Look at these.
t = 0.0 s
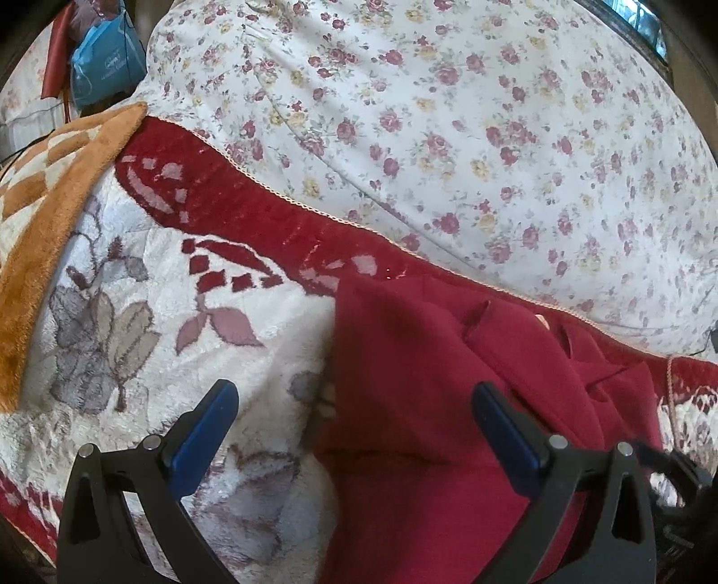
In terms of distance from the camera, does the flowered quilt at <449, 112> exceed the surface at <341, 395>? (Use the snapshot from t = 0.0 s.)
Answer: yes
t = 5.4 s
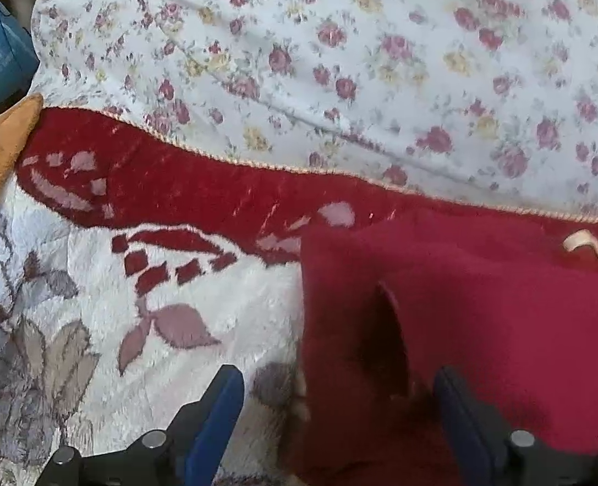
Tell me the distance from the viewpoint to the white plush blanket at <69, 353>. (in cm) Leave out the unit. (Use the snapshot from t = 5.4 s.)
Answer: 19.7
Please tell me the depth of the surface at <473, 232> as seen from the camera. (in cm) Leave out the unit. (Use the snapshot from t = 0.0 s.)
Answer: 30.7
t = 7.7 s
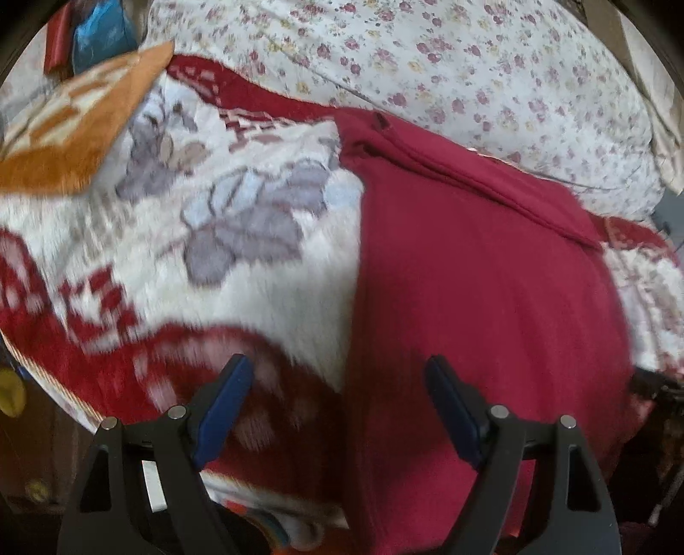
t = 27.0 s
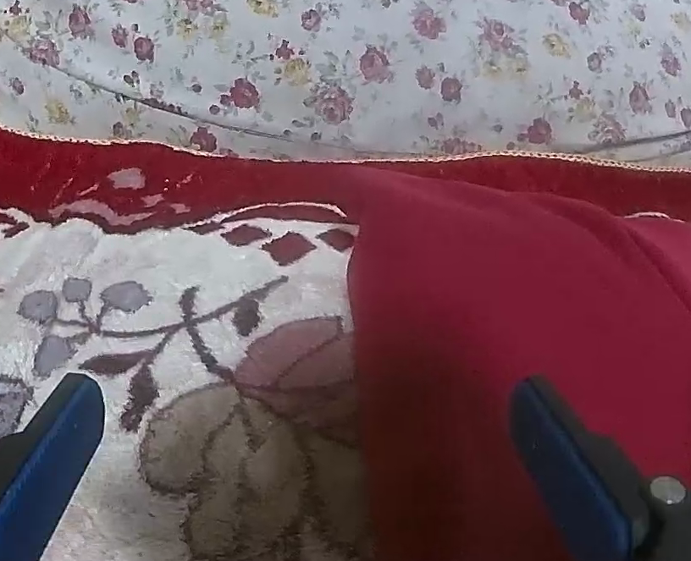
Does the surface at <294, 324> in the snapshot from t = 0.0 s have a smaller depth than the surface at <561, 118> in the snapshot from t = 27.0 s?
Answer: yes
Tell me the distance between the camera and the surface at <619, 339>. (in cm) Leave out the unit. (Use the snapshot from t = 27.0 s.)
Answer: 16.7
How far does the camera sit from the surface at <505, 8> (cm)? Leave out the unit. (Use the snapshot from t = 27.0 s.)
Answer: 39.7
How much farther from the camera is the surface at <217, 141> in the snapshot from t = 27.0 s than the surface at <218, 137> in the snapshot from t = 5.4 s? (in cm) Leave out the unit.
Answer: 9.3
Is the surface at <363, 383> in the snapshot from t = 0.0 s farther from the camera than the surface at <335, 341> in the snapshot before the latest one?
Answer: yes
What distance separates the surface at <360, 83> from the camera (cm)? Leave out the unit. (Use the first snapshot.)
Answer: 27.3
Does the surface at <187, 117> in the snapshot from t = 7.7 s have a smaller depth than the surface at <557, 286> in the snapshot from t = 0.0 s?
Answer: yes
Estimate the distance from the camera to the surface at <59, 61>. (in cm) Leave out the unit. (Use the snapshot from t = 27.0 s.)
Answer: 37.9
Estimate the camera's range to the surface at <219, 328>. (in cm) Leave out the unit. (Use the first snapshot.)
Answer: 20.5
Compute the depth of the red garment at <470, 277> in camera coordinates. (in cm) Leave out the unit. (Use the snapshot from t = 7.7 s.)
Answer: 17.1
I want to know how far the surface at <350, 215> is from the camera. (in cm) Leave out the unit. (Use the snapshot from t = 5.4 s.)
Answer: 25.8
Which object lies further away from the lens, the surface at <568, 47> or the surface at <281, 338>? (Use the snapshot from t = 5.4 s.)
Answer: surface at <568, 47>
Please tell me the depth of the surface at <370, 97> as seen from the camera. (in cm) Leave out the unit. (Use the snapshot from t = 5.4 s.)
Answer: 28.5
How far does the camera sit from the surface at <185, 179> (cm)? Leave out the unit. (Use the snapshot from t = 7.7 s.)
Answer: 21.0
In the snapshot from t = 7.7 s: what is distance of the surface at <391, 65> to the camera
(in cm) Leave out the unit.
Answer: 33.7
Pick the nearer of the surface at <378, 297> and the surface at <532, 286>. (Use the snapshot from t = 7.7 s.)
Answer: surface at <378, 297>
